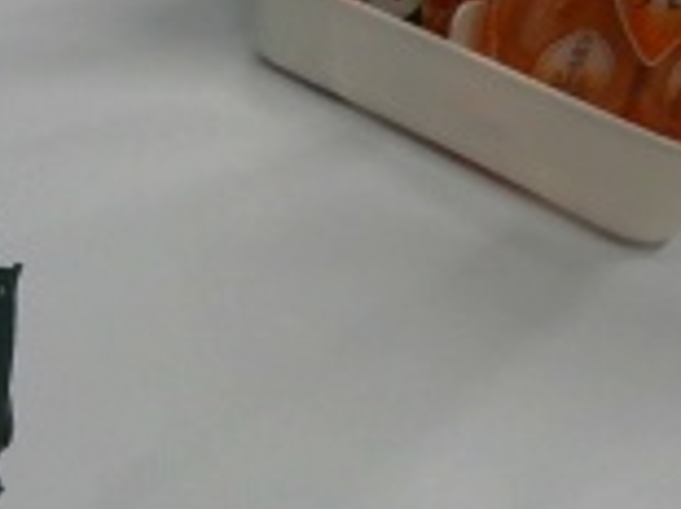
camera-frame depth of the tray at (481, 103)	382 mm
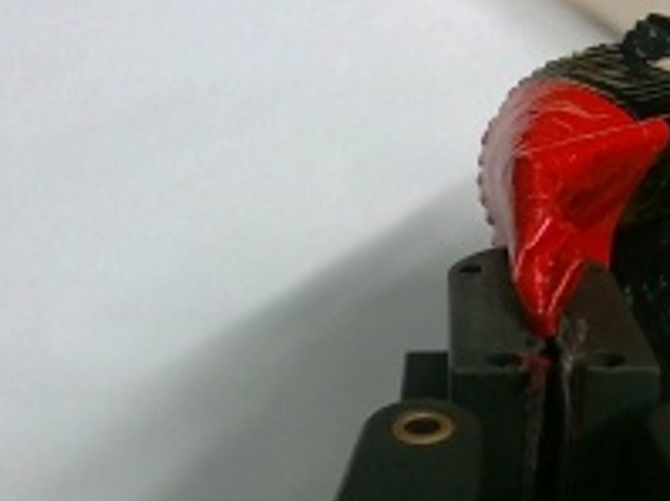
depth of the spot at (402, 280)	214 mm
